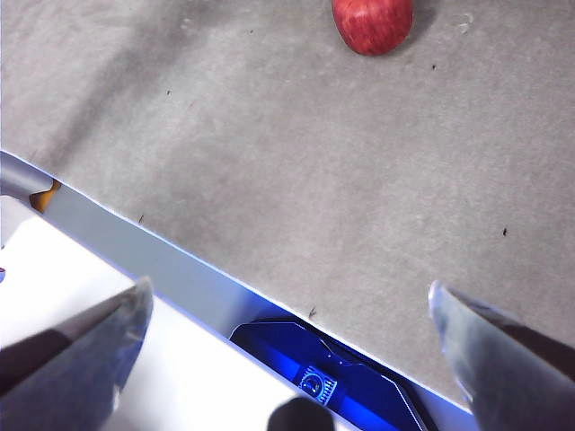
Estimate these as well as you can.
The horizontal offset in the image from the tool tip to the apple at [372, 26] is 2.7 in right.
In tool coordinates, the vertical delta from the gripper's pointing axis to the apple at [372, 26] is 3.8 in up.
Along where the gripper points, the separation between its tips and the apple at [372, 26] is 10.8 in.
